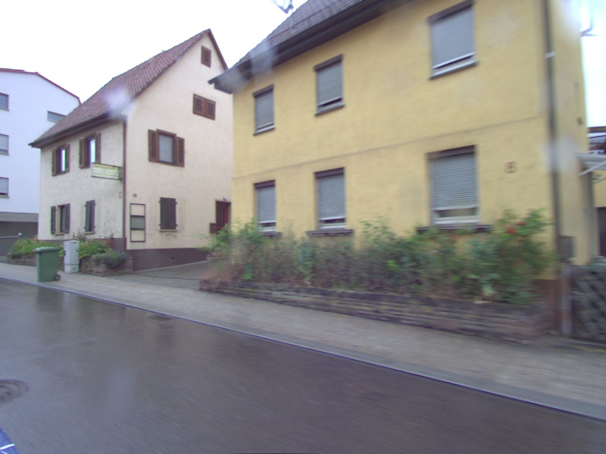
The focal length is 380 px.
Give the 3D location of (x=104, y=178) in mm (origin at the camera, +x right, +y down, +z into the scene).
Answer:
(-7264, -1731, 13329)

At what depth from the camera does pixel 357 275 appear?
716 centimetres

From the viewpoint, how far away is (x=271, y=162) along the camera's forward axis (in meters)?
9.54

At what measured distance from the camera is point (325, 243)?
8.22 meters

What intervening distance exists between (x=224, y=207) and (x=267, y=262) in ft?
32.9

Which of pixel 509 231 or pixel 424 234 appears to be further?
pixel 424 234

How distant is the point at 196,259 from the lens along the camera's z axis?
1612 centimetres

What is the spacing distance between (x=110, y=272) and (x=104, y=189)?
3.61 m

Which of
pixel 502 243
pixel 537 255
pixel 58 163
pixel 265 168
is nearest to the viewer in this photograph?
pixel 537 255

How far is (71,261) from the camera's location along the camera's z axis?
43.2ft

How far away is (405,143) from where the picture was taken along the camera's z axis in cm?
717

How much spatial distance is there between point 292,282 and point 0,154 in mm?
26494

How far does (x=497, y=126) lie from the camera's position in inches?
245

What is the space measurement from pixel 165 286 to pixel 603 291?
9.47 m

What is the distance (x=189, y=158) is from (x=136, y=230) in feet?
13.1

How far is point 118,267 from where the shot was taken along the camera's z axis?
42.3ft

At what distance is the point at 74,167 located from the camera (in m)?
15.7

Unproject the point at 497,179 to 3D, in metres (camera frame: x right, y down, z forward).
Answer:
(3.04, -0.73, 6.18)

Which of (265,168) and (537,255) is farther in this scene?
(265,168)

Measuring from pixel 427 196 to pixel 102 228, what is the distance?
12.5 m

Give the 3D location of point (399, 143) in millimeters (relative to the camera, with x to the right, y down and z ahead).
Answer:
(1780, -1518, 7184)

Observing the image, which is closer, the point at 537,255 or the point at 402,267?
the point at 537,255

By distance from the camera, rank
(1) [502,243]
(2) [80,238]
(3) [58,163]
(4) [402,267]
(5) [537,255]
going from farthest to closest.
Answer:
1. (3) [58,163]
2. (2) [80,238]
3. (4) [402,267]
4. (1) [502,243]
5. (5) [537,255]
